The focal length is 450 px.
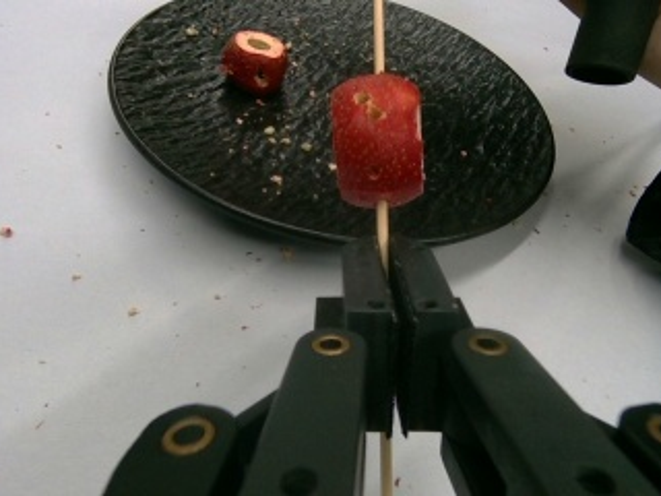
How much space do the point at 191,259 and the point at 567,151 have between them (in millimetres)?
213

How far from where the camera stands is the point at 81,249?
158 mm

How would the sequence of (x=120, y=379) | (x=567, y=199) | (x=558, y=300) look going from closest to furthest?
(x=120, y=379) < (x=558, y=300) < (x=567, y=199)

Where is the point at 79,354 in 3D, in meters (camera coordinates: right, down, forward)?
(-0.075, 0.032, 0.135)

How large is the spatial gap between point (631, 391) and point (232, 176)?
0.165 meters

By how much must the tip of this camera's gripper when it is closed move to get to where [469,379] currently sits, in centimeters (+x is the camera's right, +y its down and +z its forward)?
(0.8, 1.1, -5.2)

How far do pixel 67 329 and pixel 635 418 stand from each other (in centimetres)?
14.6

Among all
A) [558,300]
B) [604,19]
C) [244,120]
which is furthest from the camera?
[244,120]

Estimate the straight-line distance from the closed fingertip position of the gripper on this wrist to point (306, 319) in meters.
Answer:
0.049

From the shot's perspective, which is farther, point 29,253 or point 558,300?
point 558,300

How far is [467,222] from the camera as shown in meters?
0.168

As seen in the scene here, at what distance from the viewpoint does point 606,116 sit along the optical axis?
286 millimetres

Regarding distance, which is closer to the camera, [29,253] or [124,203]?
[29,253]

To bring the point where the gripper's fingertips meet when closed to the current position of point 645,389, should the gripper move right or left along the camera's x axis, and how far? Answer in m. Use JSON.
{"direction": "right", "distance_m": 0.103}

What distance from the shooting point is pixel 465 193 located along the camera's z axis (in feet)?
0.620

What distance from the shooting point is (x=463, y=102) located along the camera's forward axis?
0.242 metres

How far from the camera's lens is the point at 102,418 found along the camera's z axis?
4.93 inches

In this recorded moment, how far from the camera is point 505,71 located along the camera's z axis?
0.253 m

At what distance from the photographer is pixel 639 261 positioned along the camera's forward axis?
0.665 ft

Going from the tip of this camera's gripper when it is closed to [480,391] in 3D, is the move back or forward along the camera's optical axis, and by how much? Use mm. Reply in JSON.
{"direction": "back", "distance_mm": 55}

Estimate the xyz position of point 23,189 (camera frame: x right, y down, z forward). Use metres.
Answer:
(-0.116, -0.022, 0.171)

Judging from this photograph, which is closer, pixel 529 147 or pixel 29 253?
pixel 29 253

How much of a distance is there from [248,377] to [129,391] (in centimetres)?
3.4

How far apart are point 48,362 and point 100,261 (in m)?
0.038

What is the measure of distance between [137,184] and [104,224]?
0.023m

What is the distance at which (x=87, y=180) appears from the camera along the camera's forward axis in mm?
179

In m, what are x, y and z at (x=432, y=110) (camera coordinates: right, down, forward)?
(0.054, -0.073, 0.237)
